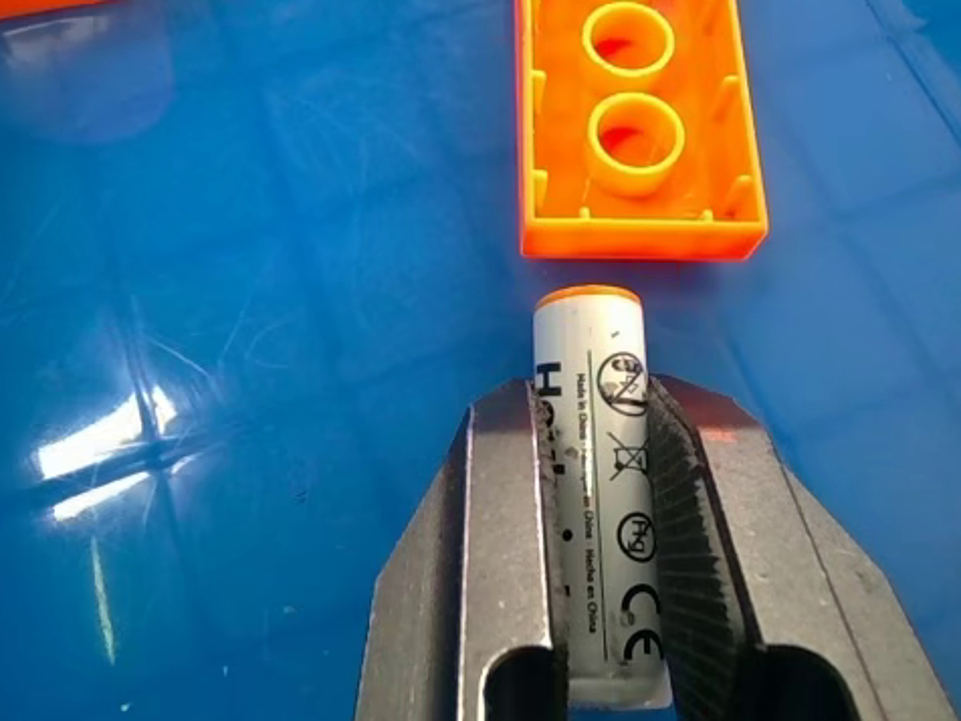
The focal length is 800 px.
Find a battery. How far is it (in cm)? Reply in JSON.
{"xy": [592, 483], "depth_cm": 9.0}
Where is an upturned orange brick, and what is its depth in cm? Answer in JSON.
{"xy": [641, 69], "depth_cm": 11.4}
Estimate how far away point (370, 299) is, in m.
0.117
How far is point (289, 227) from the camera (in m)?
0.120
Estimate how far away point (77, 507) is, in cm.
10.4
